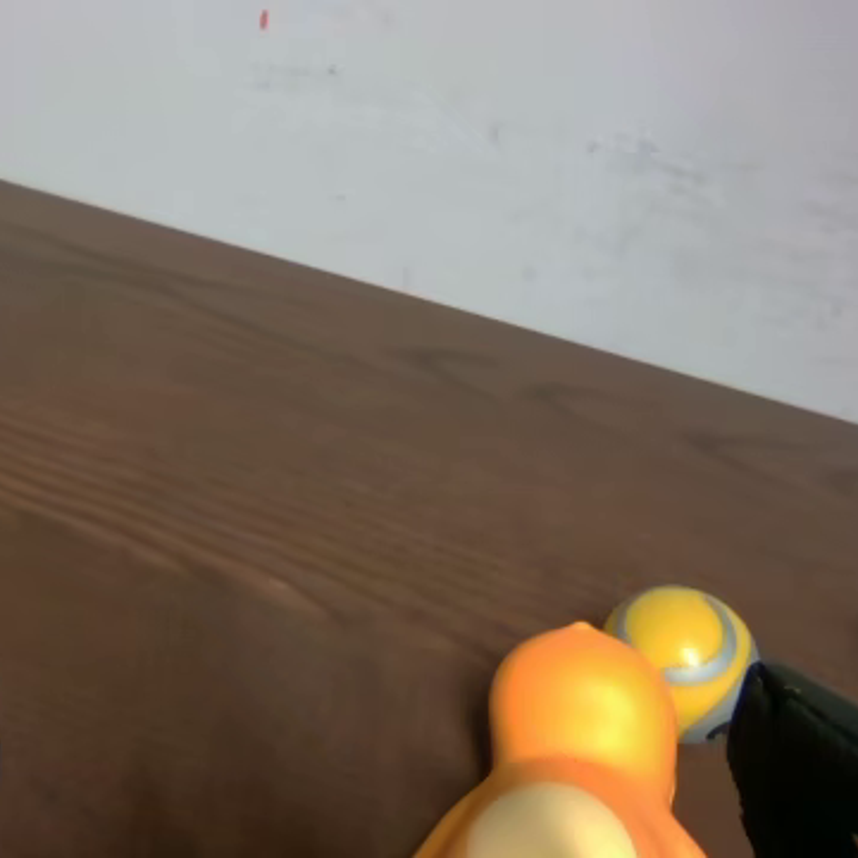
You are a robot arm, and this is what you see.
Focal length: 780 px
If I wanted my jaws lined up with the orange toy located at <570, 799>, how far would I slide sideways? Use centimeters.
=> right 5.8
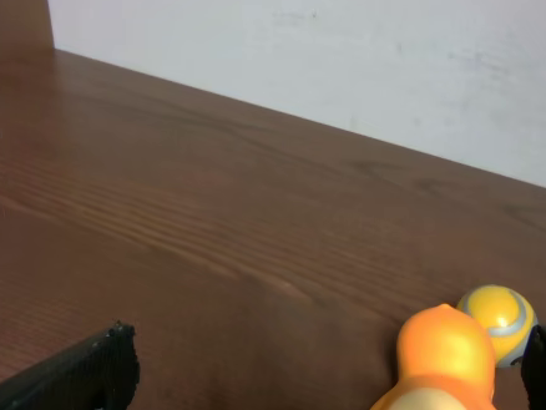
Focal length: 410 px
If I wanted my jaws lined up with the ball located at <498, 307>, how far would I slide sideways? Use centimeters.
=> right 12.1
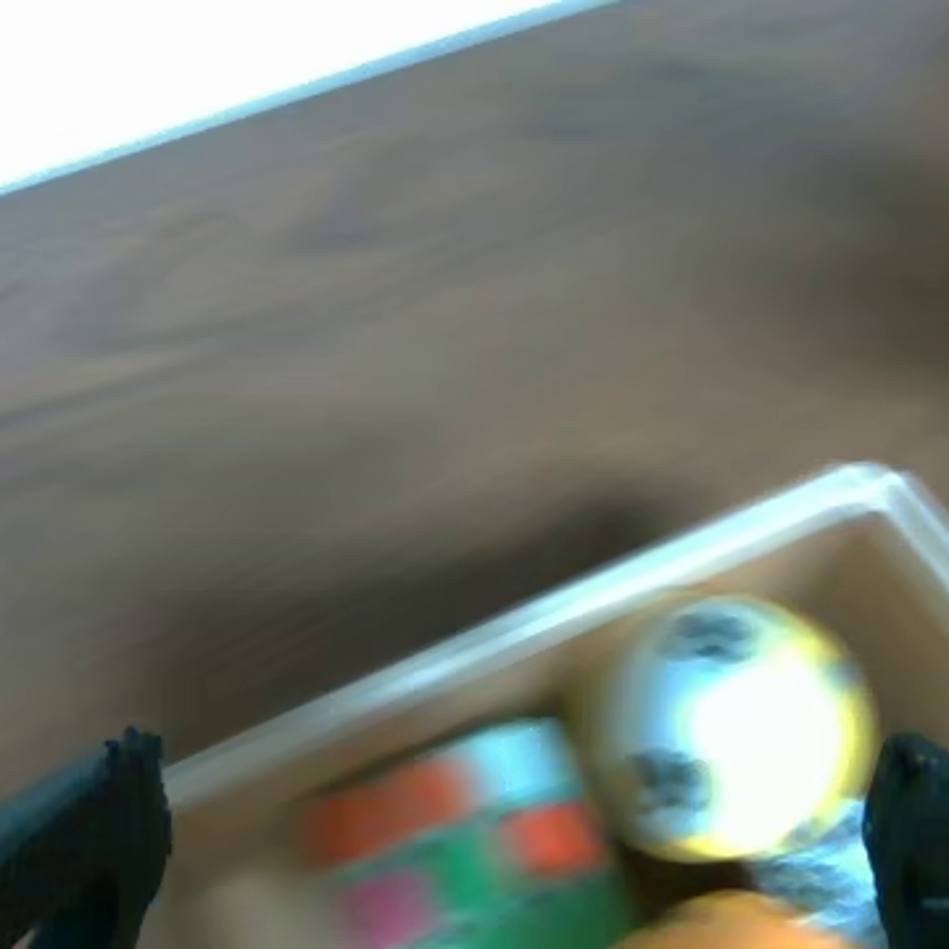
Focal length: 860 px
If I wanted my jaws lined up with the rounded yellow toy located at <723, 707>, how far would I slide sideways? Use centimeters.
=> right 4.8
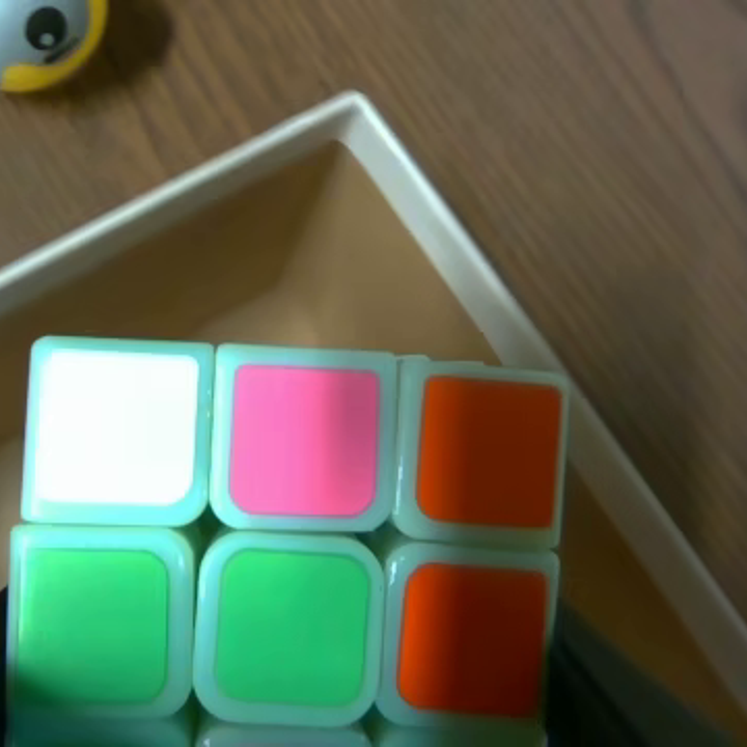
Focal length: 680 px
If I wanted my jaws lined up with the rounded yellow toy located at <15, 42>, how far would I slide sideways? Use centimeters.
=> left 7.7
